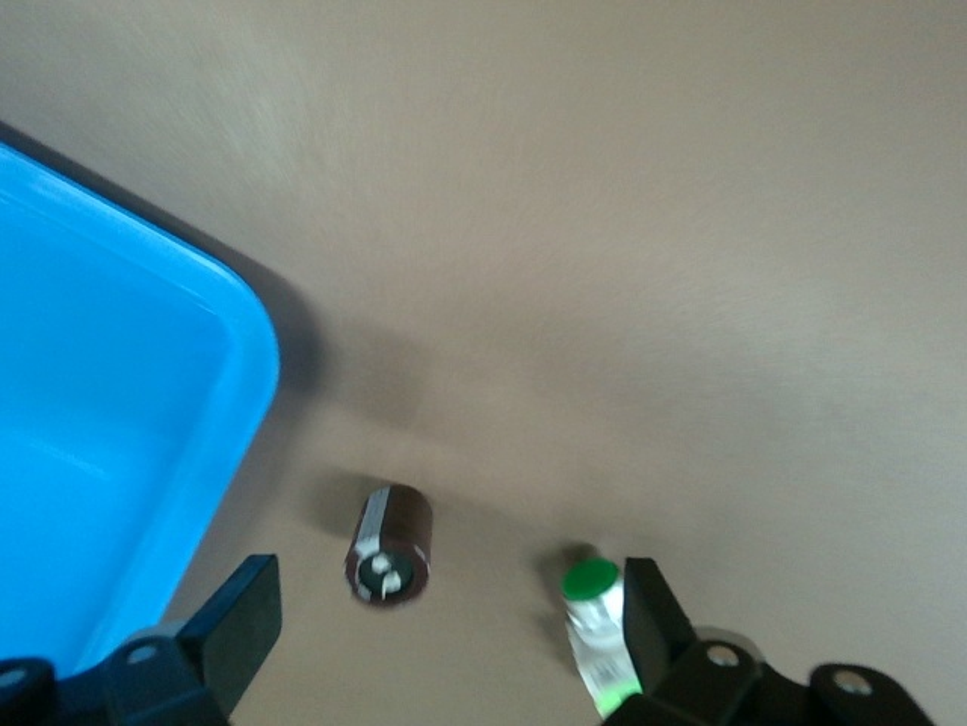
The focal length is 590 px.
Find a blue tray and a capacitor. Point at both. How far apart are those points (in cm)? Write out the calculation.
Blue tray: at (139, 351), depth ≈ 22.2 cm
Capacitor: at (387, 560), depth ≈ 19.9 cm
Gap across the image ≈ 12.2 cm
Depth gap = 22.2 - 19.9 = 2.3 cm
Distance = √(gap across the image² + depth gap²) = √(12.2² + 2.3²) = 12.4 cm
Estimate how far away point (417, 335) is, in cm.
22.7
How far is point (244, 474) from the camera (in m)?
0.236
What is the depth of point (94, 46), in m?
0.199
